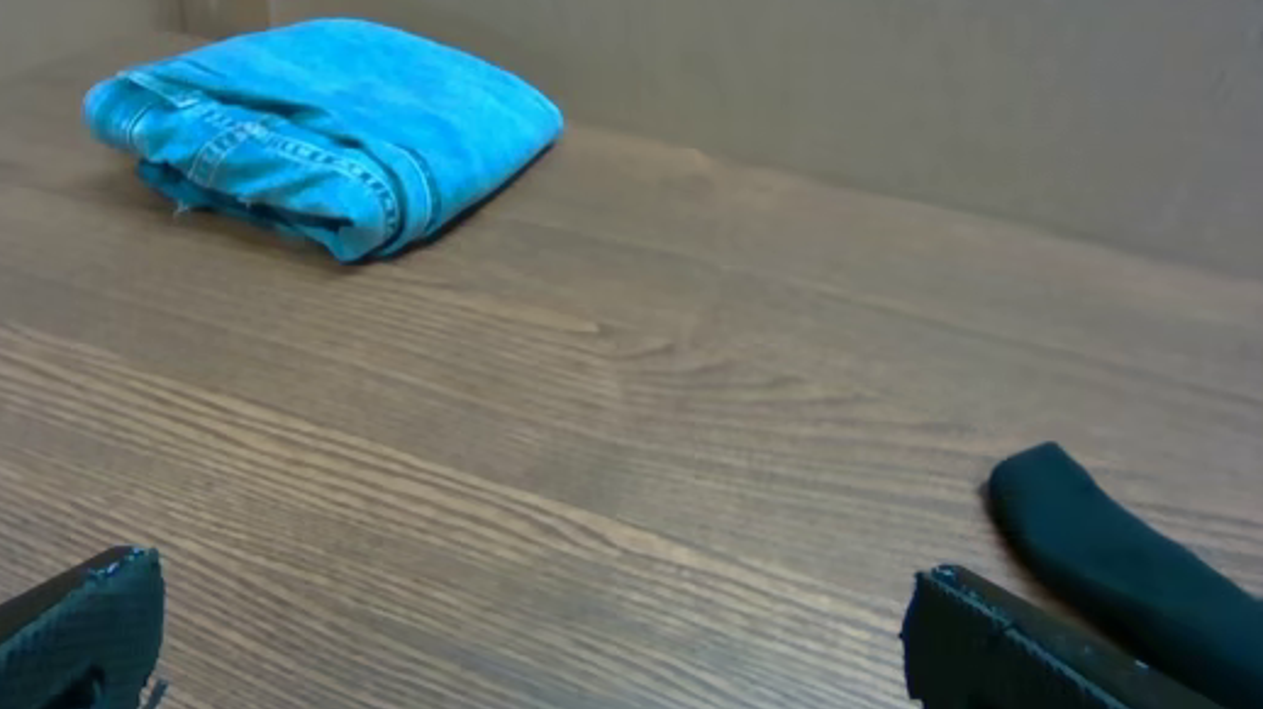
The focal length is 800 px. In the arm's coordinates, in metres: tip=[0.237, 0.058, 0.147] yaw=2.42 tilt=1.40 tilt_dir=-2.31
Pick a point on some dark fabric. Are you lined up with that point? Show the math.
Dark fabric: at (1230, 641)
Where the gripper would land if it went straight down: below the image
Error right in the image ≈ 0.258 m
Error up in the image ≈ 0.099 m
Image right, in the arm's axes = (cos(yaw), sin(yaw)) = (cos(2.42), sin(2.42)) = (-0.751, 0.661)
Image up, in the arm's axes = (-sin(yaw), cos(yaw)) = (-0.661, -0.751)
Move = error right * image right + error up * image up = 0.258 * (-0.751, 0.661) + 0.099 * (-0.661, -0.751) = (-0.259, 0.096) m
Goal = tip + move = (0.237, 0.058) + (-0.259, 0.096) = (-0.022, 0.154) m
Distance to move = sqrt((-0.259)^2 + 0.096^2) = 0.276 m
Lined up (within 0.02 m)? 0.276 >= 0.02, so no
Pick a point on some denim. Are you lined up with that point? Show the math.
Denim: at (330, 130)
Where the gripper would land if it went straight down: below the image
Error right in the image ≈ -0.104 m
Error up in the image ≈ 0.345 m
Image right, in the arm's axes = (cos(yaw), sin(yaw)) = (cos(2.42), sin(2.42)) = (-0.751, 0.661)
Image up, in the arm's axes = (-sin(yaw), cos(yaw)) = (-0.661, -0.751)
Move = error right * image right + error up * image up = -0.104 * (-0.751, 0.661) + 0.345 * (-0.661, -0.751) = (-0.150, -0.328) m
Goal = tip + move = (0.237, 0.058) + (-0.150, -0.328) = (0.087, -0.270) m
Distance to move = sqrt((-0.150)^2 + (-0.328)^2) = 0.361 m
Lined up (within 0.02 m)? 0.361 >= 0.02, so no
